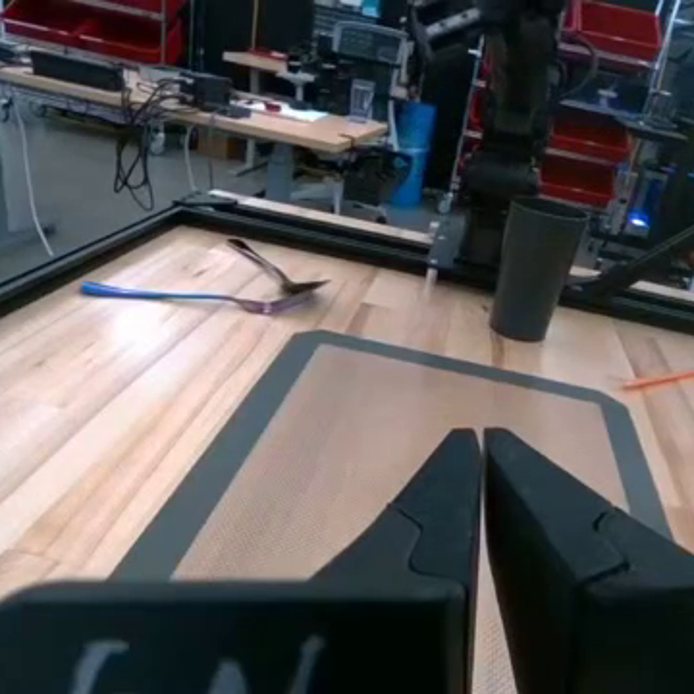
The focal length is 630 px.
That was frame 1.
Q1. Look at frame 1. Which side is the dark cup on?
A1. right

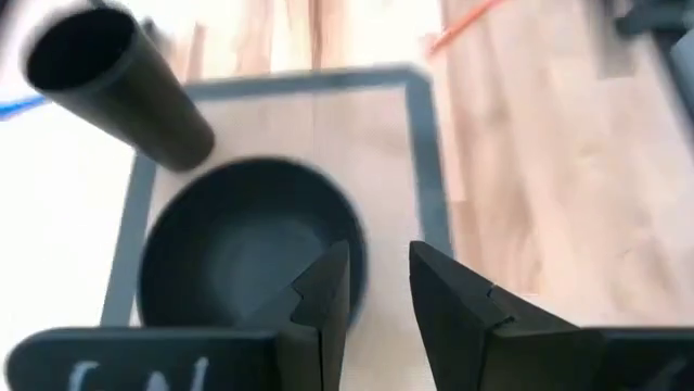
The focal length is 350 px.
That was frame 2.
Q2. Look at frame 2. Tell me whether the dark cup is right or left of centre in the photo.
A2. left

